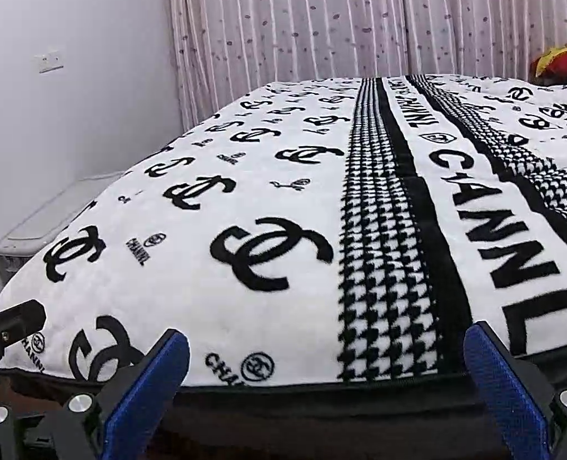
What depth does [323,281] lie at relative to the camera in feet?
0.923

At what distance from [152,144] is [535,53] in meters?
2.848

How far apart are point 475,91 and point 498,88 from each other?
14.5 cm

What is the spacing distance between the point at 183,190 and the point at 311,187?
19.3 centimetres

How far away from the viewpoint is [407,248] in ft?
0.982

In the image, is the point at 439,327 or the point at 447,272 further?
the point at 447,272

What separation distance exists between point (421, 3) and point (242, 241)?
2350 mm

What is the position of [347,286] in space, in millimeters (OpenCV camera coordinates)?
(52, 46, 273)

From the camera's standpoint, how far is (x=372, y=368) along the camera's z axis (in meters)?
0.228

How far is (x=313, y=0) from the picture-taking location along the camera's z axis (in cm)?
200.6

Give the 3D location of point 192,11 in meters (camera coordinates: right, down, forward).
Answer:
(-0.749, -1.662, 2.171)

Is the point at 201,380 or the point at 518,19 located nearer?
the point at 201,380

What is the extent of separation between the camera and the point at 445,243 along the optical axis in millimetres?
297

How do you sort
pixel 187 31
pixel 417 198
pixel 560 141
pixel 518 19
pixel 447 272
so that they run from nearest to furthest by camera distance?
pixel 447 272 → pixel 417 198 → pixel 560 141 → pixel 518 19 → pixel 187 31

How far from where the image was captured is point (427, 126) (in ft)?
2.125

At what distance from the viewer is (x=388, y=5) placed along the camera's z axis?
187.4cm

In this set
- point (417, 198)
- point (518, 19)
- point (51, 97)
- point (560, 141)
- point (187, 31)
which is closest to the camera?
point (417, 198)

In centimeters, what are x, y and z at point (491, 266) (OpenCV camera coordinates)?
(18.0, 3.2, 25.8)

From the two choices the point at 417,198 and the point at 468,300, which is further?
the point at 417,198

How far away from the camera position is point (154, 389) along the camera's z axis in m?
0.089

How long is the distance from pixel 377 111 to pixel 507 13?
6.434 feet

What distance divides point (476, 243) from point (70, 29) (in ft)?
6.671

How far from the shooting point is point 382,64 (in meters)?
2.094
